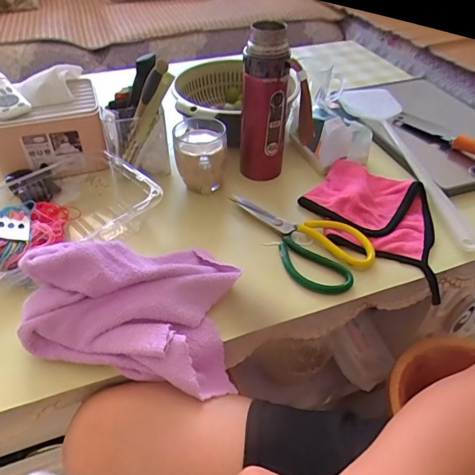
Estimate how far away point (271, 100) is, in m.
0.53
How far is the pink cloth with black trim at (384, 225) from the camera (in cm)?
54.4
